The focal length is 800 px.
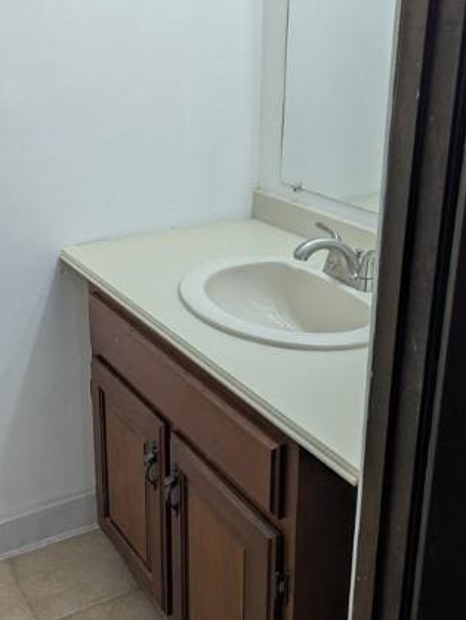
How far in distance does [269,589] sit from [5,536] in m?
0.97

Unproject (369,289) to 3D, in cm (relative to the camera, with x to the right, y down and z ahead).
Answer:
(26, -4, 158)

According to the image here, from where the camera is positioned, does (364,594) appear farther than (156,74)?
No

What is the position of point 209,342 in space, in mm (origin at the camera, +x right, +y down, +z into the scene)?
(-42, 55, 1365)

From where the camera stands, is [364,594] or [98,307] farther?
[98,307]

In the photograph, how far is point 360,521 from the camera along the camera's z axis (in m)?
0.88

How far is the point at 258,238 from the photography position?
1929 millimetres

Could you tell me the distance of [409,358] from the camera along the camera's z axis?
0.76 metres

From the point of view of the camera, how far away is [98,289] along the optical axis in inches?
67.5

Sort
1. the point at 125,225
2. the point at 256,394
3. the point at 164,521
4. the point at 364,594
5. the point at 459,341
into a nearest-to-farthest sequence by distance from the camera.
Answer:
the point at 459,341 < the point at 364,594 < the point at 256,394 < the point at 164,521 < the point at 125,225

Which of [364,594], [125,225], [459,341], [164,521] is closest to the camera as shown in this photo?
[459,341]

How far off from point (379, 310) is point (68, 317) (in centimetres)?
127

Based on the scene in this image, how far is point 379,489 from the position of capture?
32.7 inches

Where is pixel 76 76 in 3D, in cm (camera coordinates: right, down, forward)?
(-35, -52, 173)

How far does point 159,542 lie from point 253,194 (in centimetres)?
92

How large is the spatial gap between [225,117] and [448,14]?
136 centimetres

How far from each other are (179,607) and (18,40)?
4.01 feet

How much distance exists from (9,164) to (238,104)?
606mm

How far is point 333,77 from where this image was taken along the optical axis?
5.99 ft

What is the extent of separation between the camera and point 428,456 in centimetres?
78

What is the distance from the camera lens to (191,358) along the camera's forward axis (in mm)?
1370

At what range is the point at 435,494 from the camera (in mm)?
788

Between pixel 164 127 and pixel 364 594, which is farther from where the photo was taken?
pixel 164 127
